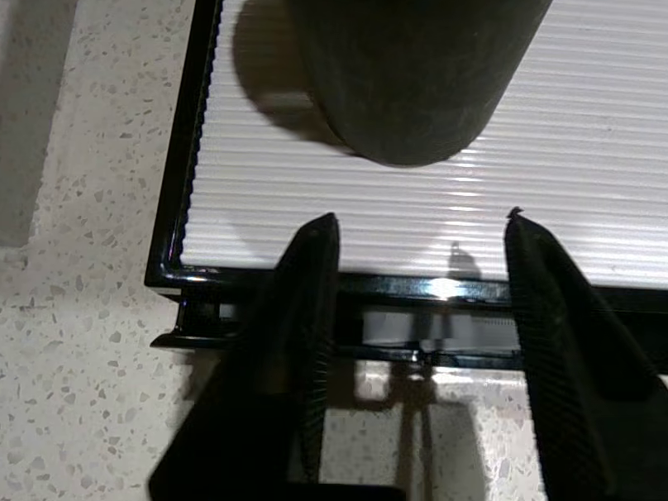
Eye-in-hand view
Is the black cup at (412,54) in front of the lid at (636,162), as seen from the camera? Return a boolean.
True

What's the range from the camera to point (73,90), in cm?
Roughly 26.8 cm.

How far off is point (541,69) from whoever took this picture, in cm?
Roughly 17.6 cm.

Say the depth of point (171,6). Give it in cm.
Roughly 27.9 cm.

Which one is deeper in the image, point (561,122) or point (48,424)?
Point (48,424).

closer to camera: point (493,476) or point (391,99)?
Point (391,99).

